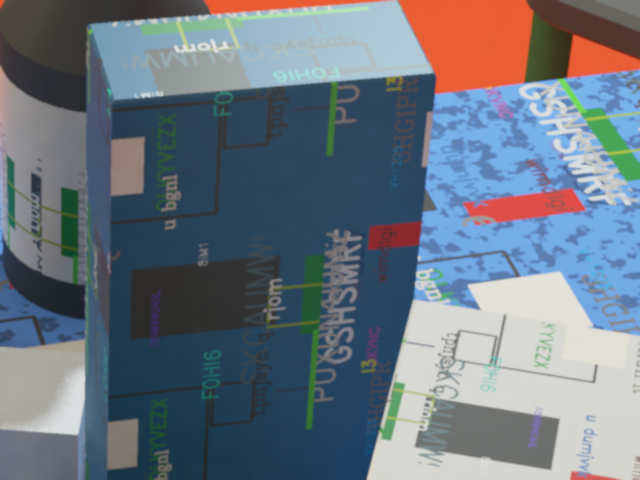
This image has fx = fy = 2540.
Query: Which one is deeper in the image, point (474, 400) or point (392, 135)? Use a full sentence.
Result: Between point (392, 135) and point (474, 400), the greater distance from the camera belongs to point (392, 135).
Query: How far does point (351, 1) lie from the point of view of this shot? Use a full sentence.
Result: Point (351, 1) has a depth from the camera of 247.9 cm.
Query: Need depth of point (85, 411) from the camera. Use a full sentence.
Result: The distance between the lens and point (85, 411) is 75.4 cm.
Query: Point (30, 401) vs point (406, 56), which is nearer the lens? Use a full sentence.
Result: In the comparison between point (30, 401) and point (406, 56), the closer to the camera is point (406, 56).
